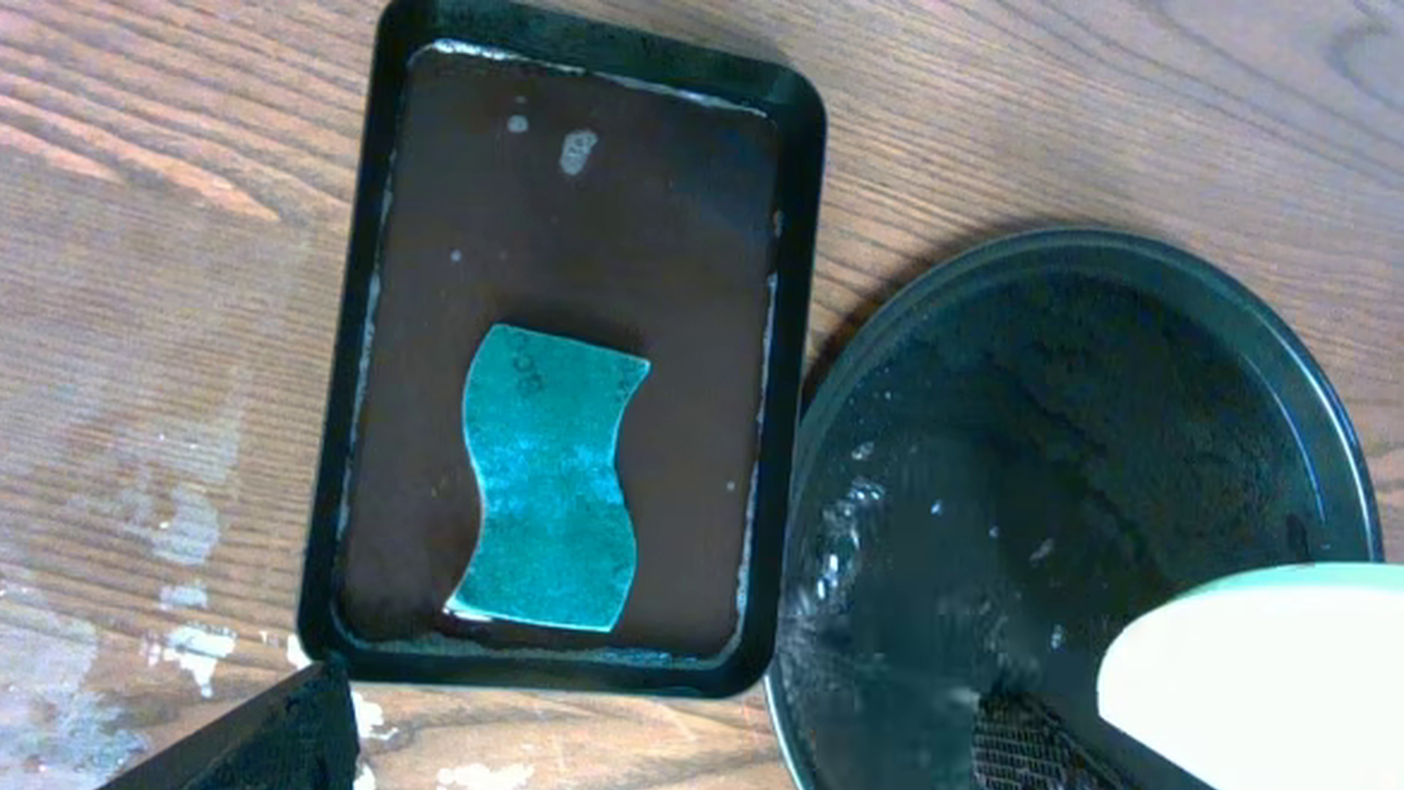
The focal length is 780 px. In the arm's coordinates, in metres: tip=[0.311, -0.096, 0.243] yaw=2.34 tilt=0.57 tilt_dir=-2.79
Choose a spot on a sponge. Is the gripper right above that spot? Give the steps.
Sponge: pixel (548, 481)
Spot straight below the gripper: (521, 546)
Offset right in the picture: about 0.011 m
Offset up in the picture: about 0.027 m
Picture right, in the arm's axes = (cos(yaw), sin(yaw)) = (cos(2.34), sin(2.34)) = (-0.696, 0.718)
Picture up, in the arm's axes = (-sin(yaw), cos(yaw)) = (-0.718, -0.696)
Move = offset right * picture right + offset up * picture up = 0.011 * (-0.696, 0.718) + 0.027 * (-0.718, -0.696) = (-0.027, -0.011) m
Target = tip + move = (0.311, -0.096) + (-0.027, -0.011) = (0.284, -0.107) m
Distance to move = sqrt((-0.027)^2 + (-0.011)^2) = 0.029 m
Lined up (within 0.02 m)? 0.029 >= 0.02, so no
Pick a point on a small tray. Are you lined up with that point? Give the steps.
Small tray: pixel (615, 217)
Spot straight below the gripper: (521, 546)
Offset right in the picture: about 0.039 m
Offset up in the picture: about 0.145 m
Picture right, in the arm's axes = (cos(yaw), sin(yaw)) = (cos(2.34), sin(2.34)) = (-0.696, 0.718)
Picture up, in the arm's axes = (-sin(yaw), cos(yaw)) = (-0.718, -0.696)
Move = offset right * picture right + offset up * picture up = 0.039 * (-0.696, 0.718) + 0.145 * (-0.718, -0.696) = (-0.131, -0.073) m
Target = tip + move = (0.311, -0.096) + (-0.131, -0.073) = (0.180, -0.169) m
Distance to move = sqrt((-0.131)^2 + (-0.073)^2) = 0.150 m
Lined up (within 0.02 m)? 0.150 >= 0.02, so no
